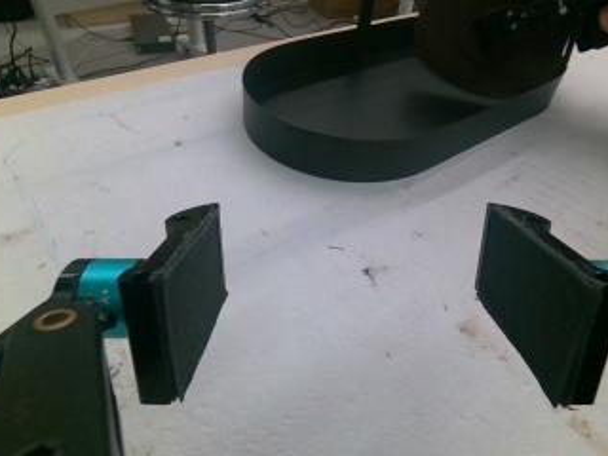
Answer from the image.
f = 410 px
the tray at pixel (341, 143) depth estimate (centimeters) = 23
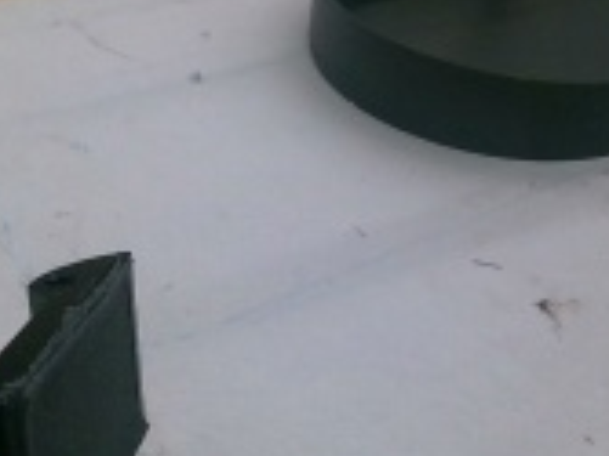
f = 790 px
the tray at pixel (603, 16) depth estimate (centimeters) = 37
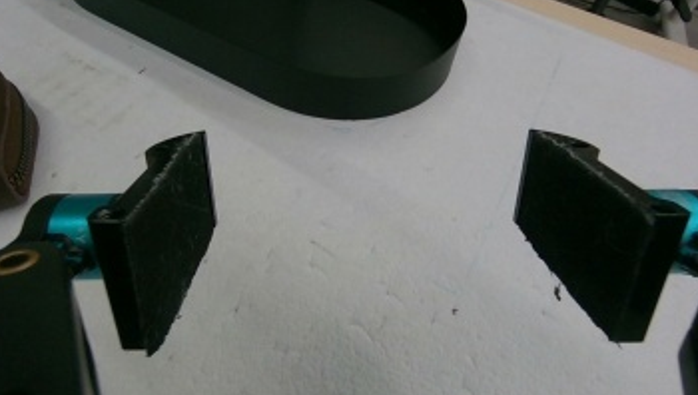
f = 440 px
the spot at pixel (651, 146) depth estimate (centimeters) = 25
